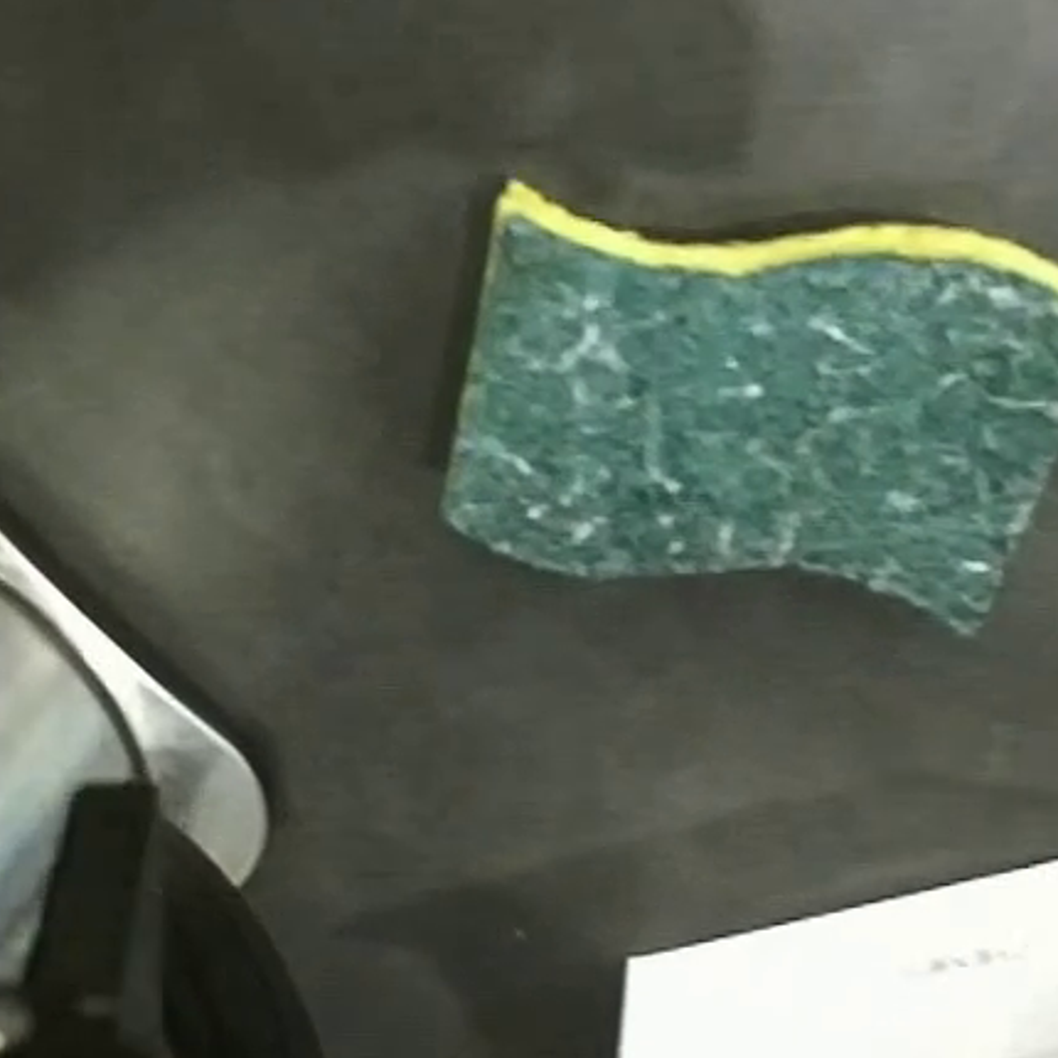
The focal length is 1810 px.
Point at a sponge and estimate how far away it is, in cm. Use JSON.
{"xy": [763, 414], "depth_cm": 34.0}
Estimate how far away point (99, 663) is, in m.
0.41
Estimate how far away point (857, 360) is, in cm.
33.0
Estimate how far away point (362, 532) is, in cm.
40.3
